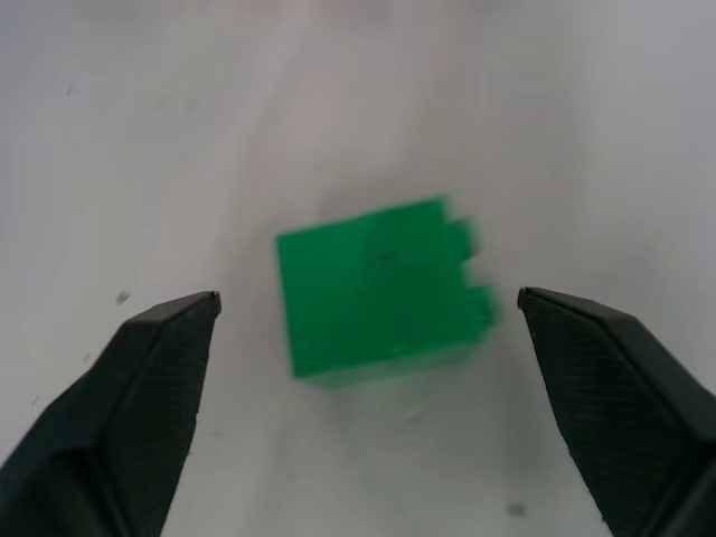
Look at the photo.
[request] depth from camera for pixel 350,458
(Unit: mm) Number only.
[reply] 109
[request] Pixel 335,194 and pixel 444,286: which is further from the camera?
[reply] pixel 335,194
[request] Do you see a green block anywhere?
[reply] yes
